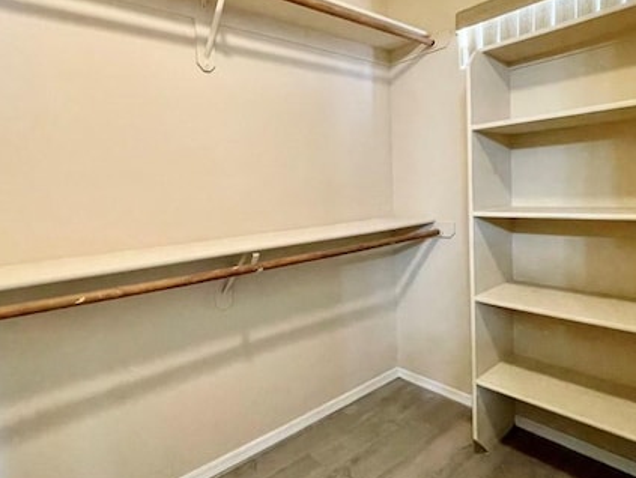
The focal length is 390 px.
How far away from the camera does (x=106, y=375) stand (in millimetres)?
1449

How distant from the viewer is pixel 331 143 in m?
2.18

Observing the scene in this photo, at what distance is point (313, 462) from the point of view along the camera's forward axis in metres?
1.91

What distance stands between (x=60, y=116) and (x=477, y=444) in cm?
229

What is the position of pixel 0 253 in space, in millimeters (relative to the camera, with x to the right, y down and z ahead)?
(-1037, 44, 1189)

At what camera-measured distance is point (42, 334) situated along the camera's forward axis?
129 cm

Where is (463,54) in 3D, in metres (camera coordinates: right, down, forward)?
(0.78, -1.01, 2.12)

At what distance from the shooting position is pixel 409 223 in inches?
85.5

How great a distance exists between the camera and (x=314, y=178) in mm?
2106

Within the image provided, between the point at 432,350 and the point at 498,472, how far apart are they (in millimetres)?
741

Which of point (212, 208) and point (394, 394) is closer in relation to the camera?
point (212, 208)

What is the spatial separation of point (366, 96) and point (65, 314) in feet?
6.32

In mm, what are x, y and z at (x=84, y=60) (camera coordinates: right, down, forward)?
(-849, -648, 1296)

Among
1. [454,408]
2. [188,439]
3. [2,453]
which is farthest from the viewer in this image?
[454,408]

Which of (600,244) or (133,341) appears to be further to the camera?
(600,244)

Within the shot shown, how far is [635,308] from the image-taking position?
1684mm

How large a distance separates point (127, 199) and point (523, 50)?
185 centimetres

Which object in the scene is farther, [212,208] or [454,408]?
[454,408]

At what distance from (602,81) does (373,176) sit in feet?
3.80

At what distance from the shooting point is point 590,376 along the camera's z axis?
6.38ft

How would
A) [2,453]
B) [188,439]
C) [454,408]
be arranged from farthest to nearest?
1. [454,408]
2. [188,439]
3. [2,453]

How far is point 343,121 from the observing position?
7.30 feet

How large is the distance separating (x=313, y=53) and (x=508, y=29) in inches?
38.5
